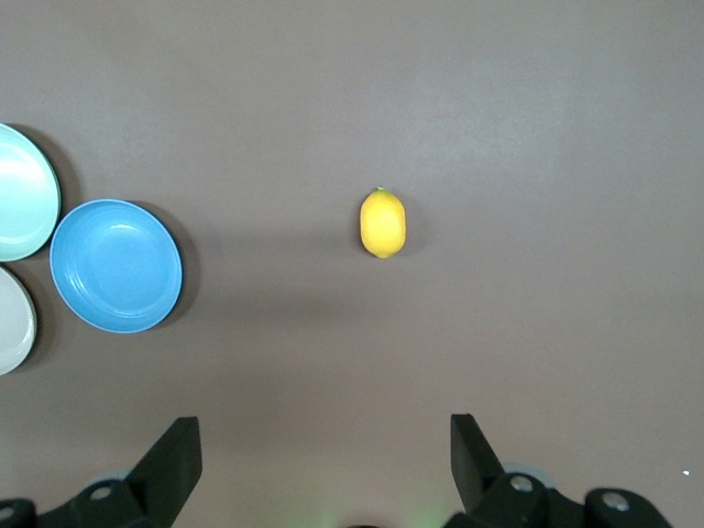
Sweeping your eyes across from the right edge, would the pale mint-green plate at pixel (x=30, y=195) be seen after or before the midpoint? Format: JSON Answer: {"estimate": "after"}
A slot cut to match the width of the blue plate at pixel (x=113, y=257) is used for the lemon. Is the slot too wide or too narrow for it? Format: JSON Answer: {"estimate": "too wide"}
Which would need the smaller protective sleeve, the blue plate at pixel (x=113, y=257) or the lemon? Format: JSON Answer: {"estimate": "the lemon"}
